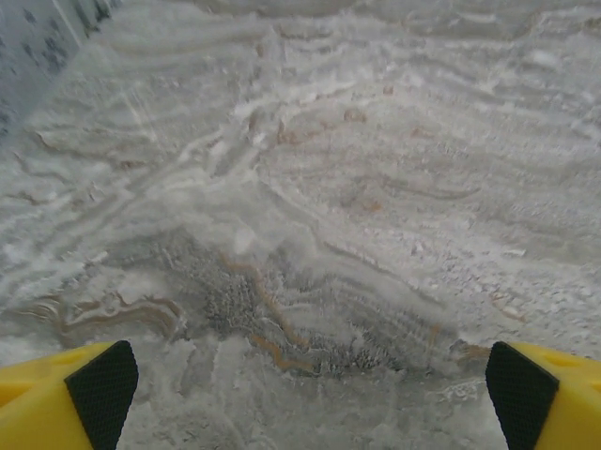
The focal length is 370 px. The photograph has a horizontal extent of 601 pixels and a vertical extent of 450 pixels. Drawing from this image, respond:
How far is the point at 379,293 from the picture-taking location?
158mm

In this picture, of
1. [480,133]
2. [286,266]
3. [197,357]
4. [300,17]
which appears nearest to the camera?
[197,357]

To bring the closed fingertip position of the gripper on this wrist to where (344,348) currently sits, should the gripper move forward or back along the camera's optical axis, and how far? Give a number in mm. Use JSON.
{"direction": "forward", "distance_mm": 53}

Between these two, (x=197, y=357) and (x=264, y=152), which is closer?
(x=197, y=357)

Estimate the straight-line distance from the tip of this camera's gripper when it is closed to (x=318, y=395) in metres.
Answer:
0.052

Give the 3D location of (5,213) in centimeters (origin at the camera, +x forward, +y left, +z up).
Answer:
(21.1, 17.4, 0.7)

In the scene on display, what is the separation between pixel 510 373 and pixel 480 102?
192mm

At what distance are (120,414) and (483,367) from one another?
0.121 metres

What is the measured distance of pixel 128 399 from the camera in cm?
9.1

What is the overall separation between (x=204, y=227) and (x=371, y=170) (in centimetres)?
9.4

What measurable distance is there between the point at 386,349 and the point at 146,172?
167mm

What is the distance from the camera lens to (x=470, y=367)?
13.7 cm

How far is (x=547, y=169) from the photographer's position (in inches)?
7.48

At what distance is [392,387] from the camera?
135mm

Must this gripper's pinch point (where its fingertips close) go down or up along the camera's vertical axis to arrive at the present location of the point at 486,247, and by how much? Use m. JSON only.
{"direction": "up", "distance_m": 0.025}

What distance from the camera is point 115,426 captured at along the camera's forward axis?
3.36 inches

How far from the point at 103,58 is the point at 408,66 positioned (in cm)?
25.4

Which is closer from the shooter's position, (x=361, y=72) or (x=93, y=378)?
(x=93, y=378)

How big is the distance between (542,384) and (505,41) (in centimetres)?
27.5

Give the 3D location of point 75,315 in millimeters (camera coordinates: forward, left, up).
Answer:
(166, 104, -41)

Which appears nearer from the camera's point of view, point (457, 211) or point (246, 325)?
point (246, 325)

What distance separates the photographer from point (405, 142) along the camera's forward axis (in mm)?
213

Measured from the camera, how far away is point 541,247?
0.164m

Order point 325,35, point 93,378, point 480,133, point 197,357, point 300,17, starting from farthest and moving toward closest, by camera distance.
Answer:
point 300,17 → point 325,35 → point 480,133 → point 197,357 → point 93,378

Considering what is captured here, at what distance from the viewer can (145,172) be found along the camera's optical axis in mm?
219

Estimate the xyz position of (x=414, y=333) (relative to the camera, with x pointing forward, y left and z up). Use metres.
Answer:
(0.146, -0.044, -0.043)

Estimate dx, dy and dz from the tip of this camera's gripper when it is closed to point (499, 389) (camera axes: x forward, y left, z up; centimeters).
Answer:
(-0.6, -4.5, -0.4)
